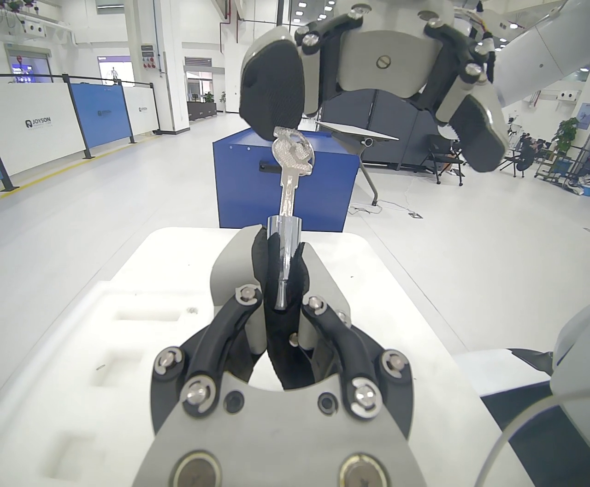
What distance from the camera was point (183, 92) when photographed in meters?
5.196

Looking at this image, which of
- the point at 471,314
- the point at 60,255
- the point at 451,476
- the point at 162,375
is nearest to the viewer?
the point at 162,375

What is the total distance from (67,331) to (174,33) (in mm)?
6283

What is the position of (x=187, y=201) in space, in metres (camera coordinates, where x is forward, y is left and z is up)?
(2.246, 0.971, 0.471)

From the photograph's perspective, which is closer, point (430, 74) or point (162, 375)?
point (162, 375)

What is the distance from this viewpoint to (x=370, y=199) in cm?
273.5

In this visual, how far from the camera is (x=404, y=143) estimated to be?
12.717 ft

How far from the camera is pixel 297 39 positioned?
123 millimetres

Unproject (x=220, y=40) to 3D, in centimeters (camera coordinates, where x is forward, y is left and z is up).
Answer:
(562.3, 165.7, 557.8)

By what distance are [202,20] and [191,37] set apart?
50.9 centimetres

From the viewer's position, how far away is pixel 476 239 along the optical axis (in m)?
2.077

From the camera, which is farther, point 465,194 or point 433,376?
point 465,194

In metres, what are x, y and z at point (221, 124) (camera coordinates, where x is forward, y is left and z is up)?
(6.116, 1.693, 3.458)

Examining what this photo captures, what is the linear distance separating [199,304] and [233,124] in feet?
22.343

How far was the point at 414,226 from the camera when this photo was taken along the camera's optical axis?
2.190 metres

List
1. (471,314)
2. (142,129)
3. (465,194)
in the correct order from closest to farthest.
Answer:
(471,314) → (465,194) → (142,129)

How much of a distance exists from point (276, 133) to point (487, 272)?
2.205m

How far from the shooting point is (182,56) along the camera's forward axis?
15.171 feet

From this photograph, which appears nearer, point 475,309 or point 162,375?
point 162,375

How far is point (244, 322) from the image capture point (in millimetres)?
83

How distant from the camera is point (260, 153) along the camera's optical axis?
1.969ft

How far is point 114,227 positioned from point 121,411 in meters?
1.951

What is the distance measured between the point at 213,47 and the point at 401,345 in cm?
792.2
